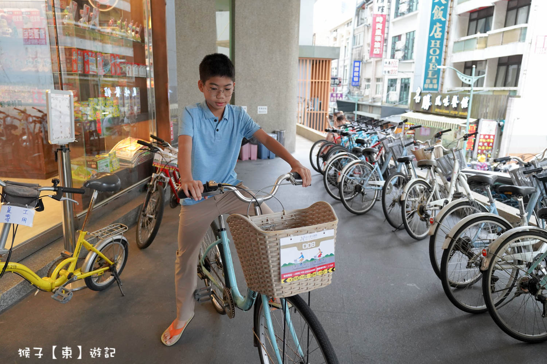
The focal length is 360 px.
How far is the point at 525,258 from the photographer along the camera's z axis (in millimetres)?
2195

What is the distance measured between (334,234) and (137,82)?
4252mm

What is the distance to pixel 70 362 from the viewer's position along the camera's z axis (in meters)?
1.90

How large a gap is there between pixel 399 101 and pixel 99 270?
23.4 m

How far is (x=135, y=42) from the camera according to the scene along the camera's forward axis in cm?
458

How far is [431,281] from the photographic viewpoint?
286 cm

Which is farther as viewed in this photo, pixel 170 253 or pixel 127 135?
pixel 127 135

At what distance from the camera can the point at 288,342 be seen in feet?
5.03

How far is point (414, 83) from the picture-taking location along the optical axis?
69.9 feet

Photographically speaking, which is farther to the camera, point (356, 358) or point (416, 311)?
point (416, 311)

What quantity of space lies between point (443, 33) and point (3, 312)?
1745 centimetres

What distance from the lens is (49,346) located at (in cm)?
201

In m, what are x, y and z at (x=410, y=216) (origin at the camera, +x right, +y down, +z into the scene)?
(1.43, 0.36, 3.78)

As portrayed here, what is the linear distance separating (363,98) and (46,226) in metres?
27.4

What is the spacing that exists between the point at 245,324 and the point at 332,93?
109ft

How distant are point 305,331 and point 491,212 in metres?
2.11

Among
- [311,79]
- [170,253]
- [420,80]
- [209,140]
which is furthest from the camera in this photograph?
[420,80]

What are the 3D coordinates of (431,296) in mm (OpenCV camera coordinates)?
(1155, 836, 2645)

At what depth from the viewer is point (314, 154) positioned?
311 inches

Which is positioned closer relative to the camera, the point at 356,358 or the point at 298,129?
the point at 356,358

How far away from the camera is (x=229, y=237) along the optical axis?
12.4 feet

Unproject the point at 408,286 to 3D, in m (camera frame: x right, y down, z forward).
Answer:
(1.04, 0.80, 2.79)

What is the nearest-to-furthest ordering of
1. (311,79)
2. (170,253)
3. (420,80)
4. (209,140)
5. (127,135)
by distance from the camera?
(209,140) → (170,253) → (127,135) → (311,79) → (420,80)
